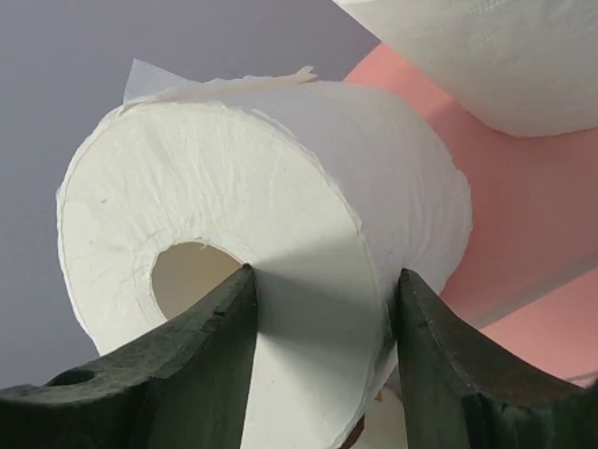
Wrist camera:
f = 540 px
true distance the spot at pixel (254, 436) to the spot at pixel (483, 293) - 0.11 m
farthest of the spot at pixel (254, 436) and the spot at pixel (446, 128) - the spot at pixel (446, 128)
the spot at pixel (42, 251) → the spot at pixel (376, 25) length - 0.54 m
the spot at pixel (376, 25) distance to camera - 0.17 m
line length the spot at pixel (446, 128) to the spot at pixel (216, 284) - 0.15 m
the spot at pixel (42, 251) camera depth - 0.61 m
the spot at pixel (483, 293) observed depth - 0.21 m
